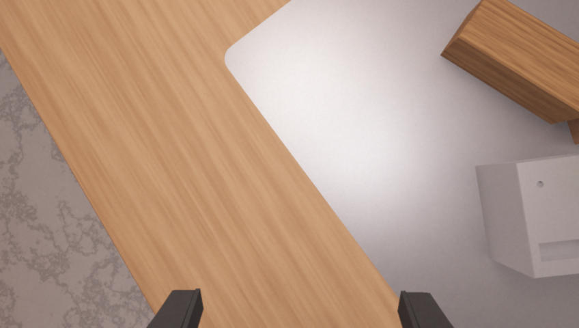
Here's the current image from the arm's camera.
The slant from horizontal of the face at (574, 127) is 90 deg.
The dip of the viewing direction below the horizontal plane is 85 deg.
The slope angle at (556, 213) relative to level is 0 deg.
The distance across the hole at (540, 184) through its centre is 4 mm.
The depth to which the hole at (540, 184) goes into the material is 3 mm.
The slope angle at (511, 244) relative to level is 90 deg.
